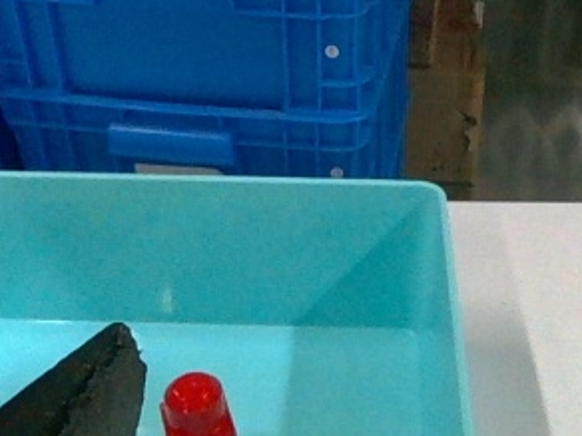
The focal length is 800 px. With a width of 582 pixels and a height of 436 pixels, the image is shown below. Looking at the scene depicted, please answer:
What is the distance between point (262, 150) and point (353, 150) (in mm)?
75

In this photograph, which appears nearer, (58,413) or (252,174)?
(58,413)

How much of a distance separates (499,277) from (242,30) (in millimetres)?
271

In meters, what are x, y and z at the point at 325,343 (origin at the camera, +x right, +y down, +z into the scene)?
(0.021, 0.075, 0.479)

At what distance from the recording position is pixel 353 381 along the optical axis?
454mm

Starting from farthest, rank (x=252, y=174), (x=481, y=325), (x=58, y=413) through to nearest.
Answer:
(x=252, y=174), (x=481, y=325), (x=58, y=413)

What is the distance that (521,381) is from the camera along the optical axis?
452mm

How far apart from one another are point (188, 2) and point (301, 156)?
0.489ft

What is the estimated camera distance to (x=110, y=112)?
67.6cm

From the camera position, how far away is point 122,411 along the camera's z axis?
95mm

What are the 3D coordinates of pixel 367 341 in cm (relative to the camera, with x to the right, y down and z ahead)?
(4.6, 7.4, 47.9)

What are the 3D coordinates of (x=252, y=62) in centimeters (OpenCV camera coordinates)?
(-3.0, -12.2, 63.3)

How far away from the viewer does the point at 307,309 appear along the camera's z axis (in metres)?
0.487

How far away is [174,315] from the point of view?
499 mm

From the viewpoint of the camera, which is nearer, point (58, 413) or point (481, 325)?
point (58, 413)

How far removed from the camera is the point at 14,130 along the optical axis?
2.346 feet

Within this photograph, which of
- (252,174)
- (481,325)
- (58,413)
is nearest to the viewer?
(58,413)

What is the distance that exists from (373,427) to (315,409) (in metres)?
0.034

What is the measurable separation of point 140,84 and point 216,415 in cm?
36.1

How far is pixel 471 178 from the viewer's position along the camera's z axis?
1.129 metres

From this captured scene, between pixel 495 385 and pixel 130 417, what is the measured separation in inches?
15.03

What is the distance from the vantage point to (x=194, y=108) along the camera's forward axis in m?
0.658
